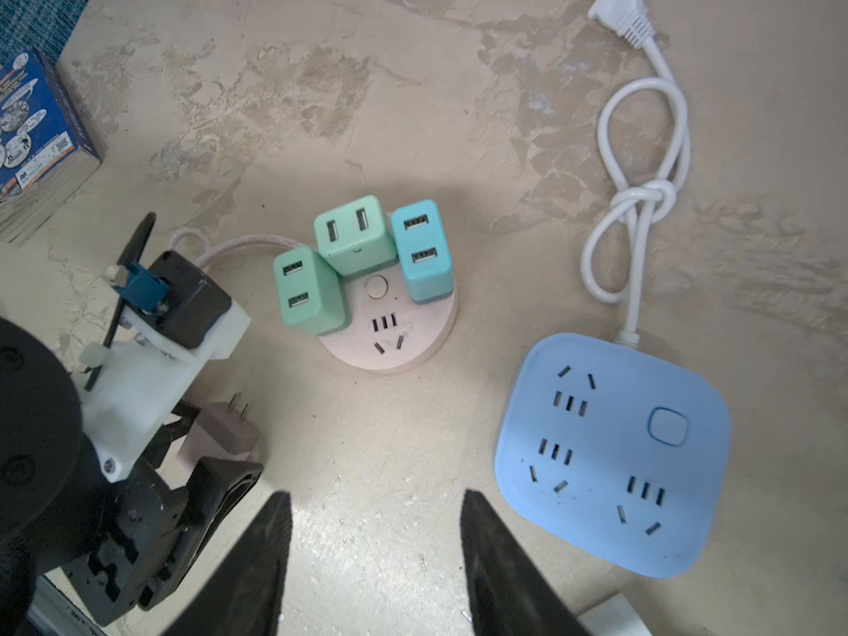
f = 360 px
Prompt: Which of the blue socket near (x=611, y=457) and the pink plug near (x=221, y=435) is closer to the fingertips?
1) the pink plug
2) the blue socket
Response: 2

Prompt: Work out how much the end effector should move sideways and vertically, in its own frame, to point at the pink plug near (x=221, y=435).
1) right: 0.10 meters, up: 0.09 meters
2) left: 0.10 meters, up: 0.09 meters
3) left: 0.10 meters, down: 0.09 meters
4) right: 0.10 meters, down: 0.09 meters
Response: 3

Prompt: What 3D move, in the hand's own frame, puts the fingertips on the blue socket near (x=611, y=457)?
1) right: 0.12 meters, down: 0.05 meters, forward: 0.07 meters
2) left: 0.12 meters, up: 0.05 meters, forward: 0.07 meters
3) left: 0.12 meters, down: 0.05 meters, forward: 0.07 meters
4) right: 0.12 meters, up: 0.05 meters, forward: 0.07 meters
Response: 1

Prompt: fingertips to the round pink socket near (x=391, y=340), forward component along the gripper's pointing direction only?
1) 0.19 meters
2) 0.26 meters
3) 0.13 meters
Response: 3

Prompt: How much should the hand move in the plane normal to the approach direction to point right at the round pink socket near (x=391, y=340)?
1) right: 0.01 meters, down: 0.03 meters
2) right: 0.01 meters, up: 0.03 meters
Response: 1

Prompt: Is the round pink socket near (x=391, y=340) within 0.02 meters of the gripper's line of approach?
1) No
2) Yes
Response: 1

